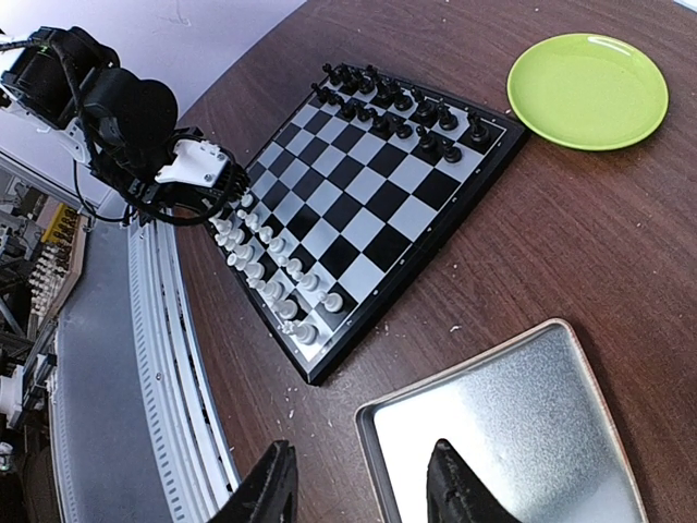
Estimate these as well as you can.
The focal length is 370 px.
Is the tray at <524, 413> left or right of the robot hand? right
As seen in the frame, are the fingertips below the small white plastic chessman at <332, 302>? Yes.
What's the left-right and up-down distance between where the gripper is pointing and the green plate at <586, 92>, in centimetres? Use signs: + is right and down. 20.7, -11.8
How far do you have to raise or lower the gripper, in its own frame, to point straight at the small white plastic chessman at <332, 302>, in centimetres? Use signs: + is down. 6.6
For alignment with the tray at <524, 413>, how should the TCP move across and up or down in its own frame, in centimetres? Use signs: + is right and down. 11.1, 9.2
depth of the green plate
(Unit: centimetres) 26.5
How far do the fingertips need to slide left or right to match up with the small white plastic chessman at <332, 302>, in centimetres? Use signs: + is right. -2.0
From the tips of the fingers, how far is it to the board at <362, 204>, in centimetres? 25.8
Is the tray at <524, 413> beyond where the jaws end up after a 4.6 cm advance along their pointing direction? Yes.
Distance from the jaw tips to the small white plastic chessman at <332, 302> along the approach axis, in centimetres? 19.8
